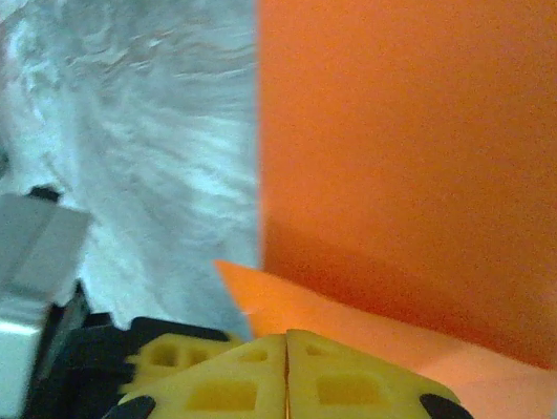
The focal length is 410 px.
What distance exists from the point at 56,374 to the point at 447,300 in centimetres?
12.4

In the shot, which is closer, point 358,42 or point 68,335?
point 358,42

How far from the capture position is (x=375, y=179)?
0.11 m

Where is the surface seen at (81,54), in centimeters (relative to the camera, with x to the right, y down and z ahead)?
(-11.4, -9.0, 23.4)

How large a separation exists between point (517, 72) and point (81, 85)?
0.24m

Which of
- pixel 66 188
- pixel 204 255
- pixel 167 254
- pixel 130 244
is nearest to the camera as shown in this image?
pixel 204 255

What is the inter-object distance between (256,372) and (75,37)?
0.778 ft

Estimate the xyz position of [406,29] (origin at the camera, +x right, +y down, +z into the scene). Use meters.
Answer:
(0.029, -0.041, 0.091)

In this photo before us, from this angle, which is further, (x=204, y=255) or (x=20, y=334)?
(x=204, y=255)

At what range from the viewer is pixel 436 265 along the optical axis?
0.333 ft

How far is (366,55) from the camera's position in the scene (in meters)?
0.10

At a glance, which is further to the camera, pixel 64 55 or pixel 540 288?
pixel 64 55

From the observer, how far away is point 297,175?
130mm

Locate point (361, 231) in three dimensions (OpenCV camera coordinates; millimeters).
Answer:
(24, 6, 117)

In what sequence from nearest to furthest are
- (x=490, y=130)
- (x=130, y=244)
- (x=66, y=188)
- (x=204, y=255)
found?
(x=490, y=130) < (x=204, y=255) < (x=130, y=244) < (x=66, y=188)

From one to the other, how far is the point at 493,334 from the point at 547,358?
0.44 inches

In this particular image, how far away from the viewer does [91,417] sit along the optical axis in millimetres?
127

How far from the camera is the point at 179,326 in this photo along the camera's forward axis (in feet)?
0.54

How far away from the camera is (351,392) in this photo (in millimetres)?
73

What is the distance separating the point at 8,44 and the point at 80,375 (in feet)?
1.09

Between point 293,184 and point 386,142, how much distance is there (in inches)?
1.50

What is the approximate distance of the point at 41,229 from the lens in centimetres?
10.3

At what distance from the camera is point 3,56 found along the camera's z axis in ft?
1.21
